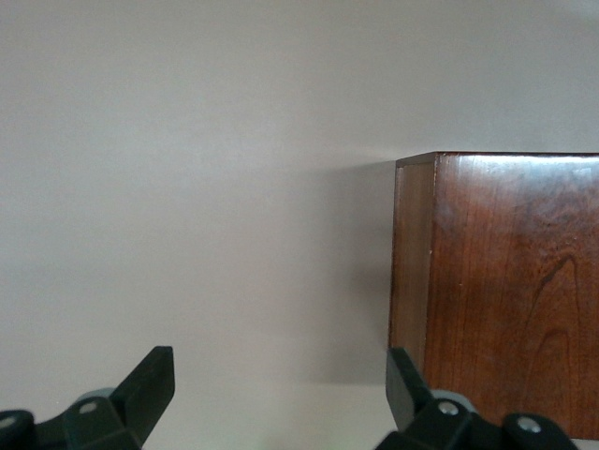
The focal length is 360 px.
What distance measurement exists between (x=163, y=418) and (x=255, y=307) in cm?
29.3

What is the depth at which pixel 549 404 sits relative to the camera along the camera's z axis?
1.425 feet

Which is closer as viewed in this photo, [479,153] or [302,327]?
[479,153]

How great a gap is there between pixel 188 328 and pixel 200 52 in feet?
1.584

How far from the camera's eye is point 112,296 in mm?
667

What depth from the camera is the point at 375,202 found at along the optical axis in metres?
0.620

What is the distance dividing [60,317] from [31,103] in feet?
1.271

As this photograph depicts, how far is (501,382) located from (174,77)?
2.156ft

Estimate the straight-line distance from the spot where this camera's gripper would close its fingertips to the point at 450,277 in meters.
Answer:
0.313

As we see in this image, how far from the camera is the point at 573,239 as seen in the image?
16.00 inches

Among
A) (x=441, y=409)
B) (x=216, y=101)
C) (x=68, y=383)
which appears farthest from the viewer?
(x=68, y=383)

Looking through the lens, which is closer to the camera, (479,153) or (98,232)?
(479,153)

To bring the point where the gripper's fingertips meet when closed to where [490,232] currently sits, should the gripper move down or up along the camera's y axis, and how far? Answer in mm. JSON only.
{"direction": "up", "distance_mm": 58}

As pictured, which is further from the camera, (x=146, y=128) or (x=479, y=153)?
(x=146, y=128)

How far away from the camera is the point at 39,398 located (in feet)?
2.302

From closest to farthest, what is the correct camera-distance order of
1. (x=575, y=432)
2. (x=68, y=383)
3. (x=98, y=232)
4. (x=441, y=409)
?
(x=441, y=409) → (x=575, y=432) → (x=98, y=232) → (x=68, y=383)

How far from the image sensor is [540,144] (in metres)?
0.593

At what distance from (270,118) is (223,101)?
0.281 feet

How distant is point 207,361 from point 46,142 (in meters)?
0.486

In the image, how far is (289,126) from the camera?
2.000 feet

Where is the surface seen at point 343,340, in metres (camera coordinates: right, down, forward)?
(0.075, 0.202, 0.656)

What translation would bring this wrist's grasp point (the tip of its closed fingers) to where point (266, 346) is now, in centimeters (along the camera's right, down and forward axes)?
(-5.6, 15.3, 50.1)

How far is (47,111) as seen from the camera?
625 mm

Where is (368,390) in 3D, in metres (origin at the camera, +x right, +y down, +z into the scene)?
(0.122, 0.298, 0.667)

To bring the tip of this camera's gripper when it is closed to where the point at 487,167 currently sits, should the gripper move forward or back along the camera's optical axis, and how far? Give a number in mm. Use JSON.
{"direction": "forward", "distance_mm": 235}

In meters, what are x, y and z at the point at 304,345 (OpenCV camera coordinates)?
(0.004, 0.212, 0.661)

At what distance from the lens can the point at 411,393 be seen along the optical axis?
0.115 meters
